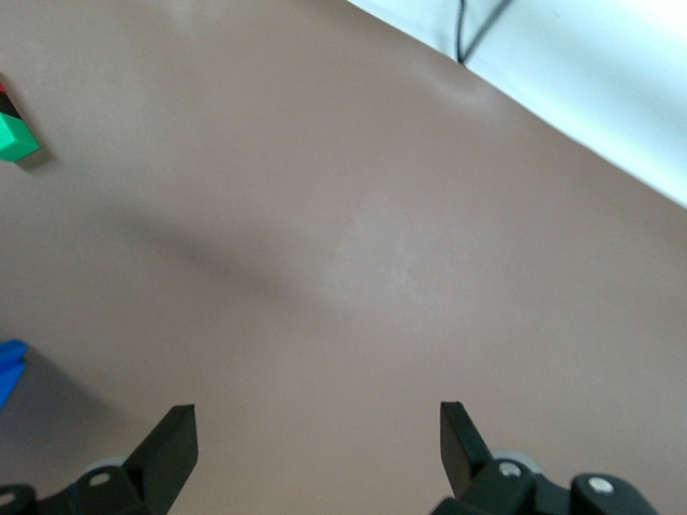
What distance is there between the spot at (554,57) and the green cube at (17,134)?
62.0 centimetres

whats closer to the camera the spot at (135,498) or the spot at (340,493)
The spot at (135,498)

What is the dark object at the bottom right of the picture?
It is a black gripper finger with visible metal screws.

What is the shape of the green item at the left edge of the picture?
Cube-like, with flat faces.

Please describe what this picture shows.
The picture shows a mostly bare, brownish surface seen between two black gripper fingers, with colored objects partly visible at the left edge and a bright, pale area with dark cable-like lines at the upper right.

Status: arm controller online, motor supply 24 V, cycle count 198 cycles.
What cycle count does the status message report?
198 cycles.

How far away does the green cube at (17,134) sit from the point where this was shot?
44.1 centimetres

